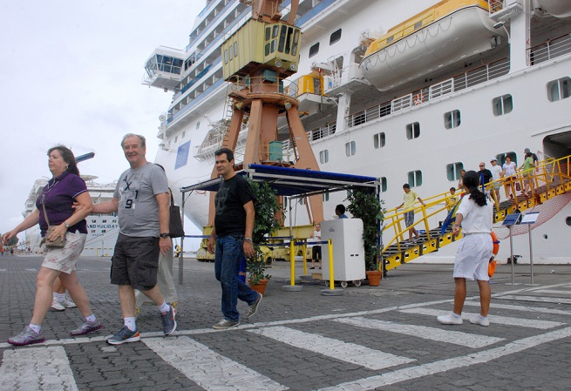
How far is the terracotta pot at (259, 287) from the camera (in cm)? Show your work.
Edge pixels: (249, 283), (267, 283)
Actual size ~ 31.5 cm
Size in the image = 267 - 249 = 18 px
Focal length ~ 450 px
Depth = focal length * actual size / size in the image = 450 * 31.5 / 18 = 787.5 cm
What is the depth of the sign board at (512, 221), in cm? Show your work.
Edge pixels: (502, 221), (520, 218)
Actual size ~ 34.0 cm
Size in the image = sqrt((520 - 502)**2 + (221 - 218)**2) = 18 px
Depth = focal length * actual size / size in the image = 450 * 34.0 / 18 = 850.0 cm
